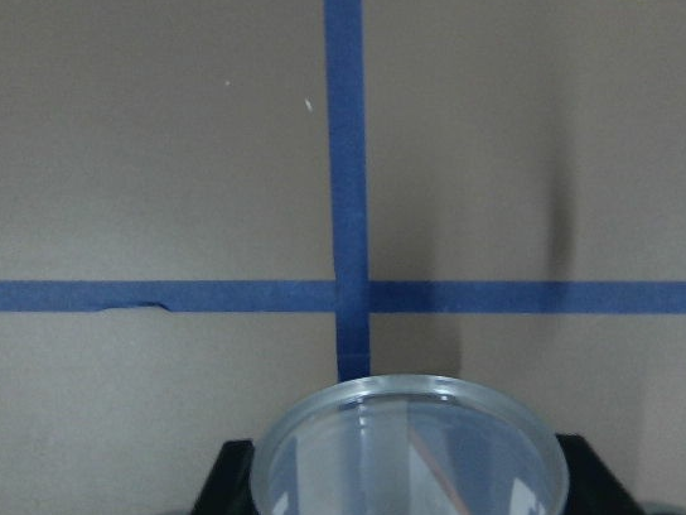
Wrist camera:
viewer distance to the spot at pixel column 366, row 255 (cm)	17.2
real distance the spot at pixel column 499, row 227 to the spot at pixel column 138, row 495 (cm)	14.8
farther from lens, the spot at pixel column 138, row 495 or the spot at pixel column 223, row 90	spot at pixel column 138, row 495
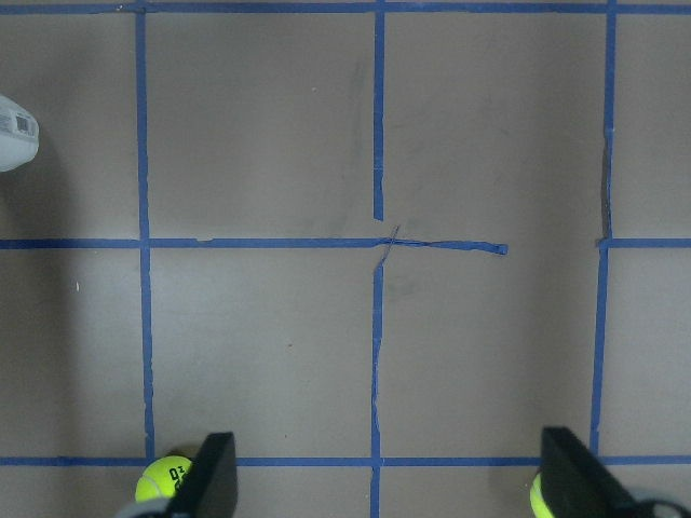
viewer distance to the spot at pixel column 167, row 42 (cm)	50.8
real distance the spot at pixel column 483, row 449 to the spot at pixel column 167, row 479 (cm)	32.9
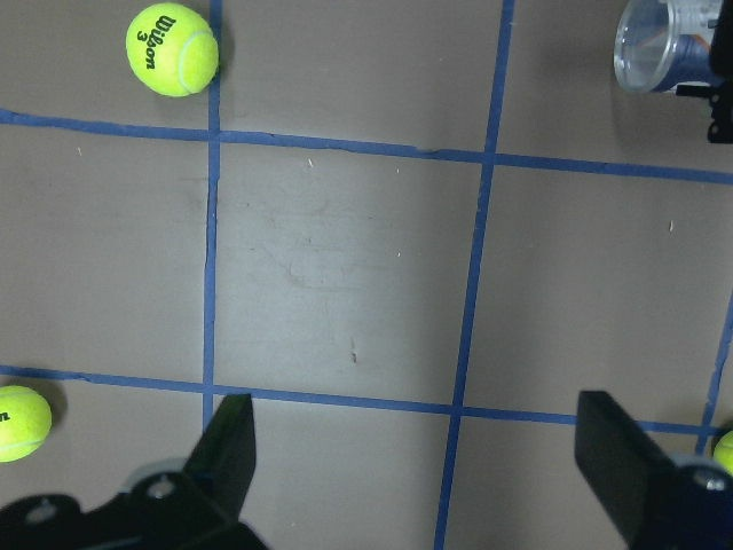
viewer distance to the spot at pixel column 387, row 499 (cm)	53.4
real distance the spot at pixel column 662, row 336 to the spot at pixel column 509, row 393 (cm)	15.0
